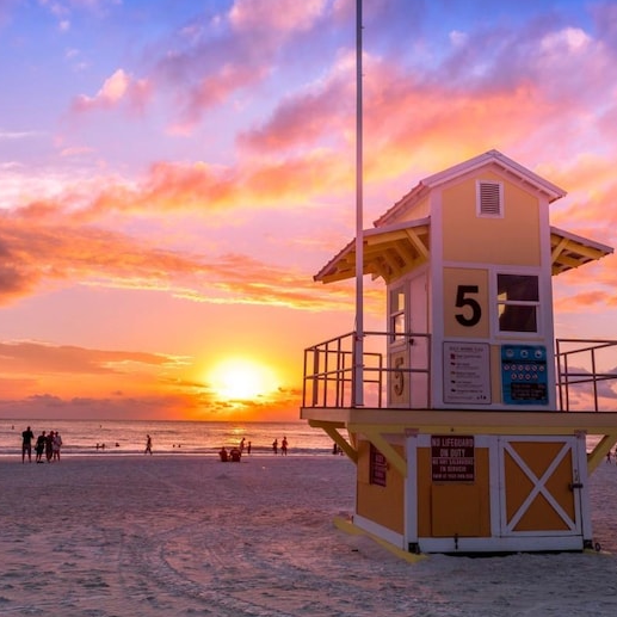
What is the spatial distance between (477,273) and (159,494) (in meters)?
15.3

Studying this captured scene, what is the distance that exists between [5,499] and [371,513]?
12.9 metres

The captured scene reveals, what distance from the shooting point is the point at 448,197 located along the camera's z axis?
15067mm

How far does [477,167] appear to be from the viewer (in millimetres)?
15185

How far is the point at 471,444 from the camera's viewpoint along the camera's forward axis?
46.6 feet

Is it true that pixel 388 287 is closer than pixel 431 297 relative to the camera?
No

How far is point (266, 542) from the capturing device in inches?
607

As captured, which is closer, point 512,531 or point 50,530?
point 512,531

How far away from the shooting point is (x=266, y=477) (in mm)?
33068

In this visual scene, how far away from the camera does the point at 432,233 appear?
1486 cm

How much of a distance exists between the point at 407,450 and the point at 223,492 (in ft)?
45.2

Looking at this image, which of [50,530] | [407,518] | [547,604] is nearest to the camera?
[547,604]

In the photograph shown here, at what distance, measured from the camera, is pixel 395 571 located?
12.6 metres

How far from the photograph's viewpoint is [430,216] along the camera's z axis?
49.2ft

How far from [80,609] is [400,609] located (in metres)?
4.41

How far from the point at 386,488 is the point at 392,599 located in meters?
4.53

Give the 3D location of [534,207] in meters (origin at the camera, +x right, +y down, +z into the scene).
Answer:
(4.90, -2.21, 15.50)

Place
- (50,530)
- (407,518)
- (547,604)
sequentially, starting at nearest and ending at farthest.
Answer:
(547,604)
(407,518)
(50,530)

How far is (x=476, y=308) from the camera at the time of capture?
14853mm

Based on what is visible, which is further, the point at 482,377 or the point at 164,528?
the point at 164,528

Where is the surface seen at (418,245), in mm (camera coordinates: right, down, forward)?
(2290, -1320, 14885)

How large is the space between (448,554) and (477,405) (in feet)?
9.60

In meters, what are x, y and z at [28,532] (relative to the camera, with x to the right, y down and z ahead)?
(-6.31, 5.05, 16.24)
